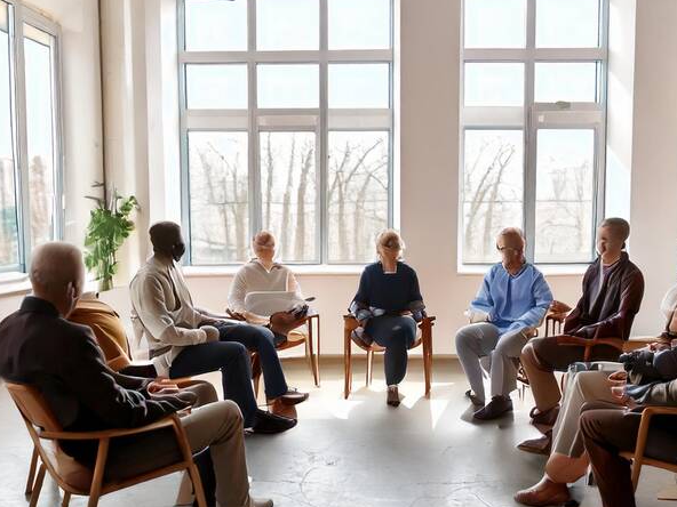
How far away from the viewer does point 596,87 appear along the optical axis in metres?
6.06

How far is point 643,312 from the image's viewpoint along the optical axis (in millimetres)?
5441

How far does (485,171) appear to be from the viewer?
6.12m

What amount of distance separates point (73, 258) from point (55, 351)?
1.15ft

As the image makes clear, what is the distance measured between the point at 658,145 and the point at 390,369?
3434 mm

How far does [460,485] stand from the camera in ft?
9.30

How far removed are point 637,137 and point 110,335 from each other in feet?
16.2

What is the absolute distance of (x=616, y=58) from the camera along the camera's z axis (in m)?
5.76

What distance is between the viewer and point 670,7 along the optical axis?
5.23 m

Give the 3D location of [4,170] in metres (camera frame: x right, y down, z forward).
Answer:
(-2.98, -0.74, 5.37)

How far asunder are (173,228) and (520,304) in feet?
7.86

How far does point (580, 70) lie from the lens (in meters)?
6.05

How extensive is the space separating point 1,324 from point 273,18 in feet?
16.8

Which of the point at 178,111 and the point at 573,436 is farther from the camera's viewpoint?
the point at 178,111

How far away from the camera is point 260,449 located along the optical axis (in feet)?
11.1

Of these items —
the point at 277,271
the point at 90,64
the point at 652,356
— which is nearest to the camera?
the point at 652,356

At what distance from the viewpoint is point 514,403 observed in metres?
4.16

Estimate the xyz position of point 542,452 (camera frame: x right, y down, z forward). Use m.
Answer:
(1.16, 1.13, 3.20)

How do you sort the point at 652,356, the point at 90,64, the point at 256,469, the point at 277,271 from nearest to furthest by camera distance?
the point at 652,356
the point at 256,469
the point at 277,271
the point at 90,64

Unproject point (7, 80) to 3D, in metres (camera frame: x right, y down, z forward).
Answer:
(-2.98, -1.56, 5.42)

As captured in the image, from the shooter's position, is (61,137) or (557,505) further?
(61,137)

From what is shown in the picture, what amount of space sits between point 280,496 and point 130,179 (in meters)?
3.90
